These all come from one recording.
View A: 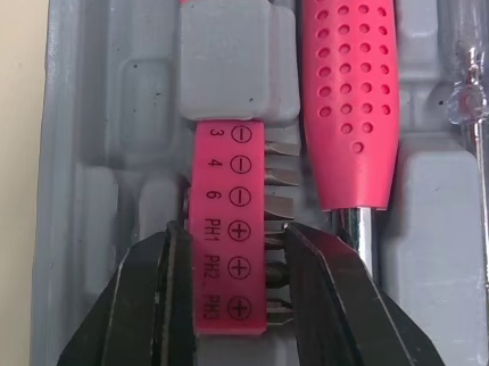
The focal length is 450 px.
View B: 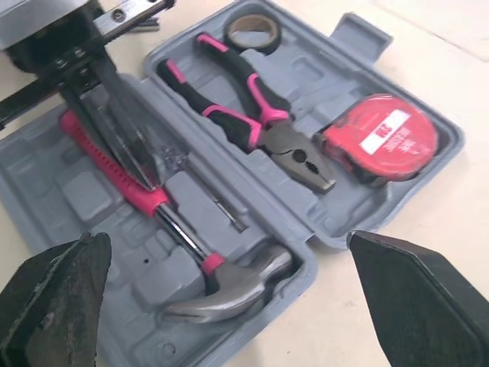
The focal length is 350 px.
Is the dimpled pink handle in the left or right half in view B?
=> Left
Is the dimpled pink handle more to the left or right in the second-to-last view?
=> Right
